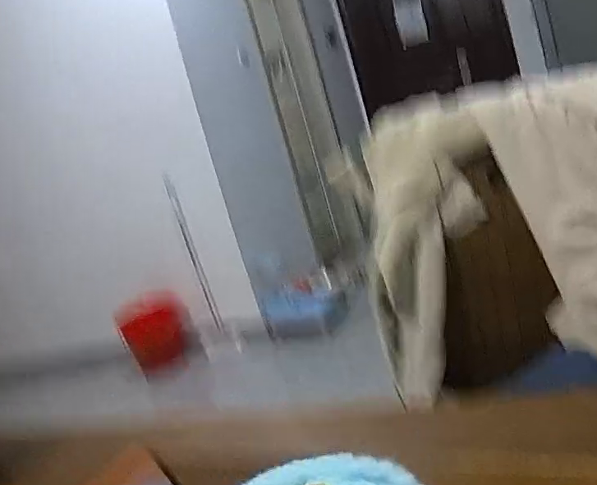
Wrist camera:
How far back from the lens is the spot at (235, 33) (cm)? 309.1 centimetres
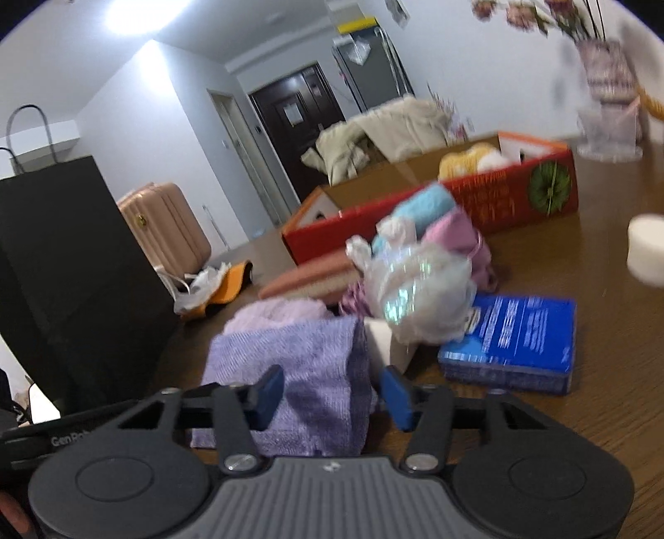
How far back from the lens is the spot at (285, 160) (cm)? 443.7 centimetres
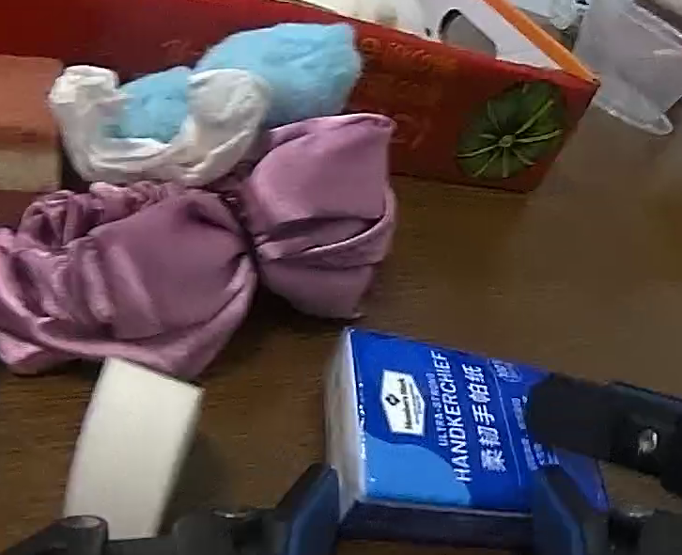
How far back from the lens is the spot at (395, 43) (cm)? 27.1 centimetres
